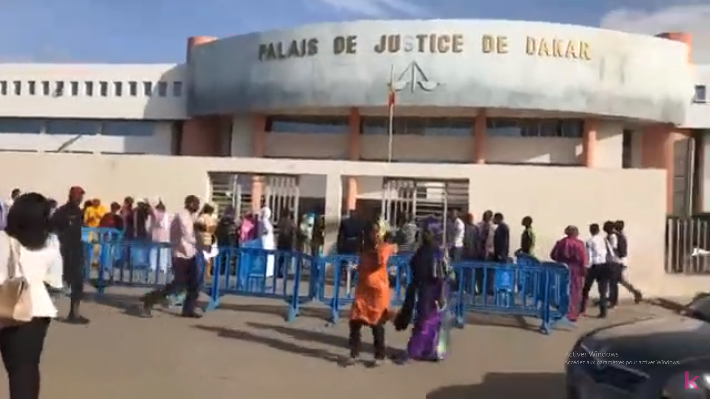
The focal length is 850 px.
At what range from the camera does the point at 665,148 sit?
1464 inches

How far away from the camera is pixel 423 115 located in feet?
113

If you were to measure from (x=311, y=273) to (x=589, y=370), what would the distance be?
18.1 feet

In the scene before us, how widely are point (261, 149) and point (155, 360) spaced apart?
1119 inches

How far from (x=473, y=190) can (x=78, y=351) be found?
33.1 ft

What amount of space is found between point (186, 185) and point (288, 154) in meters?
18.2

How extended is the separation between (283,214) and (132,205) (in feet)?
10.4

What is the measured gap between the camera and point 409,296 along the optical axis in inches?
337

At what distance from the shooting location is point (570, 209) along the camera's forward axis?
1666 centimetres

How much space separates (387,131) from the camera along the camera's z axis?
117ft

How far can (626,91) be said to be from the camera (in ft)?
106

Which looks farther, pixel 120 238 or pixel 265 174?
pixel 265 174

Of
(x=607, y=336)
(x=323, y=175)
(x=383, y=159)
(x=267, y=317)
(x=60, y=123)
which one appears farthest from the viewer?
(x=60, y=123)

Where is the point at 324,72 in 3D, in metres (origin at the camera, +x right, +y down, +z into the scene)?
(-1.16, -4.80, 32.25)

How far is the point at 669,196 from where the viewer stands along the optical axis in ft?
120

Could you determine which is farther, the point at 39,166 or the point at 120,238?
the point at 39,166

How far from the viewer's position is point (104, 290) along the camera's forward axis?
42.6 ft

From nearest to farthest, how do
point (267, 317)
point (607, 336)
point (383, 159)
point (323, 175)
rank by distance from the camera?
point (607, 336) < point (267, 317) < point (323, 175) < point (383, 159)

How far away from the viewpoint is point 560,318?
11.1 metres

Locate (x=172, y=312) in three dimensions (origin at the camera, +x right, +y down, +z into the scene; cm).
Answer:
(-238, 148, 1115)

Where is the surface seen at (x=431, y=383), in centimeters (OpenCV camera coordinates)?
(70, 169, 782)

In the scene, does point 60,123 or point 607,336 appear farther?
point 60,123

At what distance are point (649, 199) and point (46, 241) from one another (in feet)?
44.0
